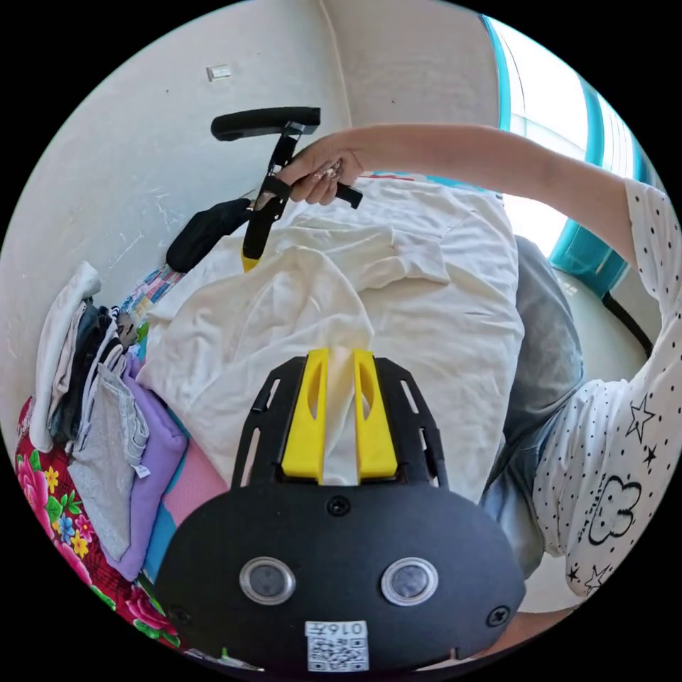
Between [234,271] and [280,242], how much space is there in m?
0.11

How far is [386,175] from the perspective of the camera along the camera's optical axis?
1.756 ft

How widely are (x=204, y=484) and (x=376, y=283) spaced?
0.33m

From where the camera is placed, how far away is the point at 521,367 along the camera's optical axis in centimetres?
32.3

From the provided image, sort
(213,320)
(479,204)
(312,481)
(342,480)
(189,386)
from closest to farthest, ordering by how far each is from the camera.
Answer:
1. (312,481)
2. (342,480)
3. (189,386)
4. (213,320)
5. (479,204)

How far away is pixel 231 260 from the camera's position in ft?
1.22

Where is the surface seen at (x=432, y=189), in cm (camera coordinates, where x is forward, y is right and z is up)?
(37.9, 22.7, 39.3)

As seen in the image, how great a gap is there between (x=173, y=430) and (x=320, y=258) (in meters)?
0.29

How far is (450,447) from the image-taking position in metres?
0.16

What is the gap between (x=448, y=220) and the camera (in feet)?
1.05

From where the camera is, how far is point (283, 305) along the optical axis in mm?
217

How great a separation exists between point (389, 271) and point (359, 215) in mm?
243

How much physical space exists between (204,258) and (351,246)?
379 mm

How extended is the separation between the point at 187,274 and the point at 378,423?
529 mm

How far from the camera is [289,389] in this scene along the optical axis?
8.9 cm

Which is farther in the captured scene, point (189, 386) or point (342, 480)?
point (189, 386)

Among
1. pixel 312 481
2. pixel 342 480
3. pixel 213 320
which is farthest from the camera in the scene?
pixel 213 320

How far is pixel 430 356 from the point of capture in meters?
0.20

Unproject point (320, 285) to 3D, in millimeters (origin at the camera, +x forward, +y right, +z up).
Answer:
(211, -23, 66)

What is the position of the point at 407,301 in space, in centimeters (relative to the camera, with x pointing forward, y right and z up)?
(23.1, 7.9, 5.4)

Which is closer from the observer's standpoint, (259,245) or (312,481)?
(312,481)

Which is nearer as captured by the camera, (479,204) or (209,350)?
(209,350)

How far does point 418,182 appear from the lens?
0.42 m
